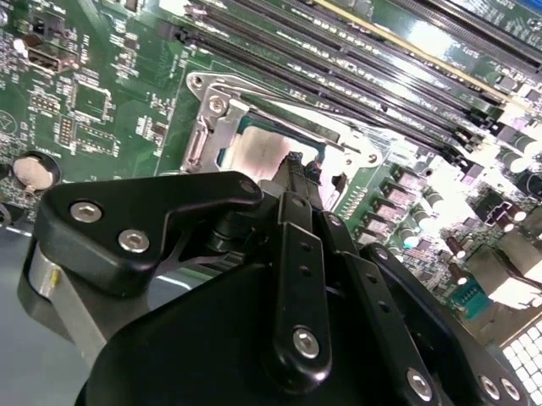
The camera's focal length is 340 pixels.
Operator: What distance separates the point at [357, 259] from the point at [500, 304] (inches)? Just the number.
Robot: 6.2
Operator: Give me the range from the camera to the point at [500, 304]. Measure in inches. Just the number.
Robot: 7.9
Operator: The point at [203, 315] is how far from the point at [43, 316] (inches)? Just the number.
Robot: 1.7
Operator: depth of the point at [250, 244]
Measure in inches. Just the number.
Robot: 4.4
